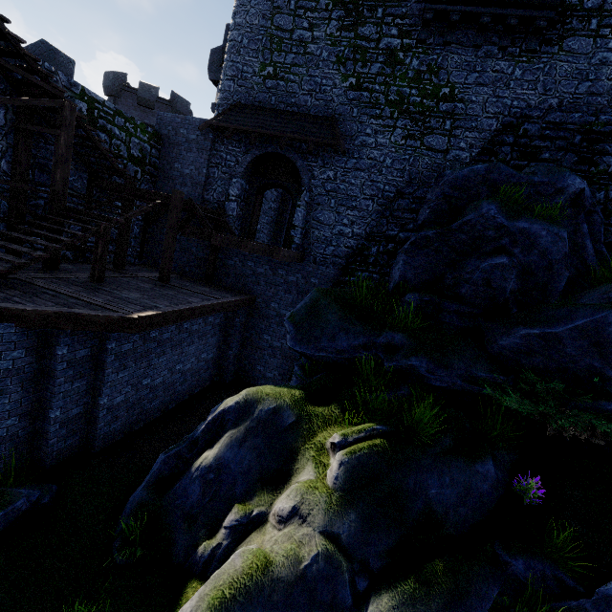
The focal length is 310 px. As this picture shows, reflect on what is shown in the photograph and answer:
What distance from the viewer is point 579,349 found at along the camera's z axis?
6.44m

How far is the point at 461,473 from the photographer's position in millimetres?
5473

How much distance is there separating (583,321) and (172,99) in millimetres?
33904

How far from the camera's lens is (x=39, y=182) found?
987 cm

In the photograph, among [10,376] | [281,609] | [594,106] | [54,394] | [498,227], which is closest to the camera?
[281,609]

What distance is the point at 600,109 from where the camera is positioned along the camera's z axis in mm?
10156

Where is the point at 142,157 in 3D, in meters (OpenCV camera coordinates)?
(-7.12, -6.46, 13.29)

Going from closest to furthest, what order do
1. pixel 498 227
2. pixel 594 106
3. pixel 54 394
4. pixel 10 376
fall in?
pixel 10 376, pixel 54 394, pixel 498 227, pixel 594 106

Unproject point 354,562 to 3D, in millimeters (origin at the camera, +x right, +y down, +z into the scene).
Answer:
(720, 3828, 4562)

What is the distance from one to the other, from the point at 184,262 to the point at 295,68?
950cm

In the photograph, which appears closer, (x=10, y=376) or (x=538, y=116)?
(x=10, y=376)

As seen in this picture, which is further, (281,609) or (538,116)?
(538,116)

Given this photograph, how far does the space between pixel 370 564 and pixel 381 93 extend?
14132 millimetres

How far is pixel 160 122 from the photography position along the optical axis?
14016 millimetres

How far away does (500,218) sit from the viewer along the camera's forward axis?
7.87 meters

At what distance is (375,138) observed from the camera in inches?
470

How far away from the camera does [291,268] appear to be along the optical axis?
43.3ft

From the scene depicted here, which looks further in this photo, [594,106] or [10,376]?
[594,106]

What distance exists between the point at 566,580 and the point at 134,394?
9.96m

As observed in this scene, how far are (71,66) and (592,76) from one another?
787 inches

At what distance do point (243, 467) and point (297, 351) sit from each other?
10.2 ft

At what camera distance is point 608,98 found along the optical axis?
33.1 ft

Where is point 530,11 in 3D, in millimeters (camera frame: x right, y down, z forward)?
(7305, -9579, 9969)
